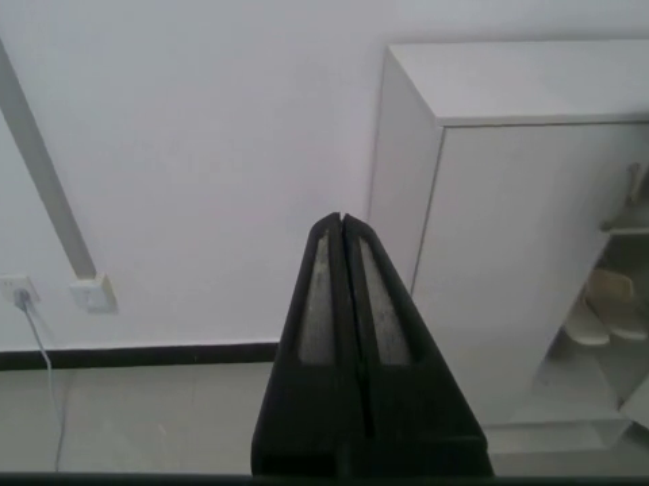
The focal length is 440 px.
Prompt: Which is the more distant of the spot at (142, 46) and the spot at (16, 400)?
Response: spot at (16, 400)

Prompt: Which is the more distant of the spot at (618, 452) and the spot at (256, 96)?
Response: spot at (618, 452)

Prompt: Which is the more distant of the spot at (536, 68) and the spot at (348, 111)?
Response: spot at (348, 111)

Prompt: How far does the spot at (494, 139) lie from the point of view of this shot, in millimetres? Leave out the unit.
Response: 417

Prompt: The spot at (16, 400) is how far from the spot at (348, 111), in millimetres? Leave out the unit.
Response: 912

